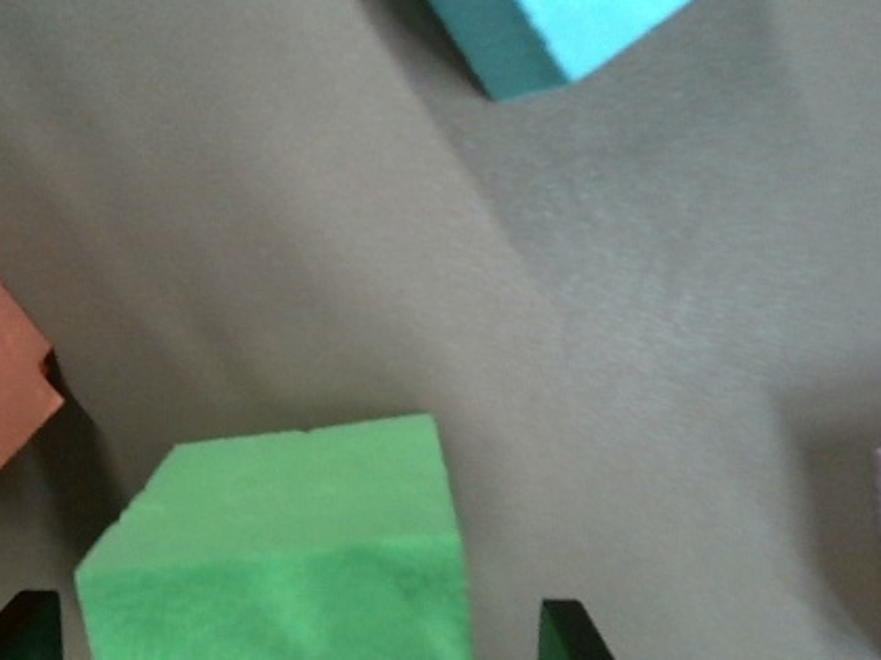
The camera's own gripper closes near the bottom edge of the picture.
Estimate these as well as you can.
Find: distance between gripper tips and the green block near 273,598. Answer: 5.4 centimeters
